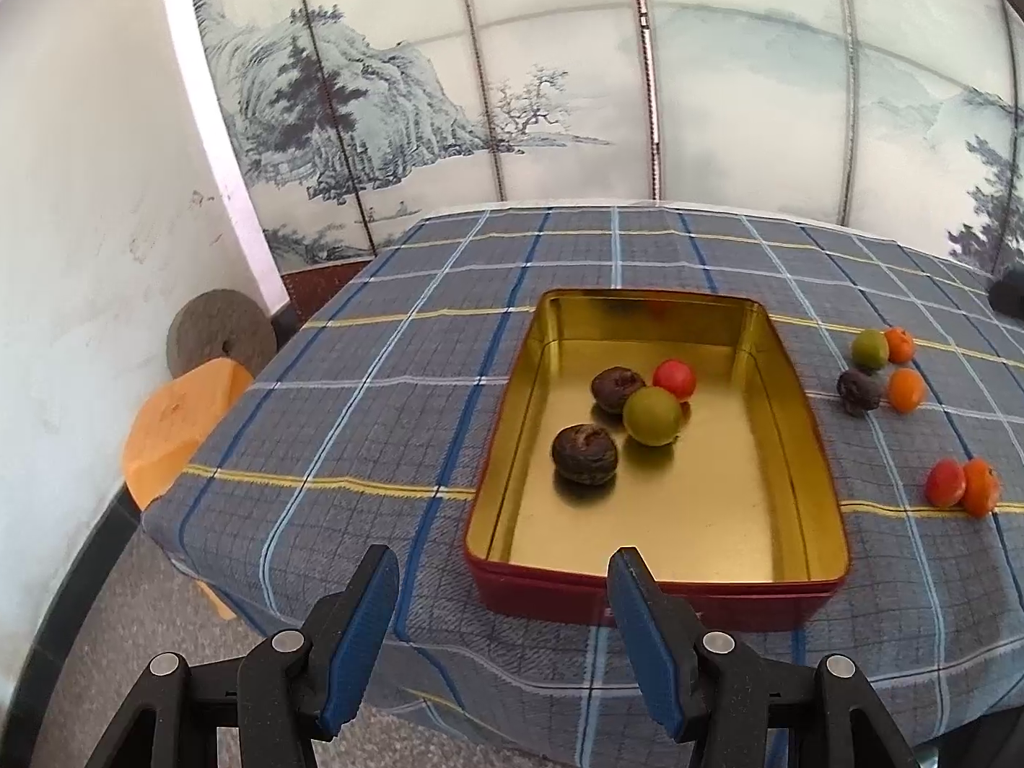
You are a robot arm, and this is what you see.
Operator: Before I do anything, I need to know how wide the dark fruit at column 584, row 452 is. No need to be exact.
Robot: 0.04 m
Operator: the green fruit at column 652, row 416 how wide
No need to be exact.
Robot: 0.04 m
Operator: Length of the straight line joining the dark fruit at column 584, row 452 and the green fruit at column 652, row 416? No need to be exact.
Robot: 0.05 m
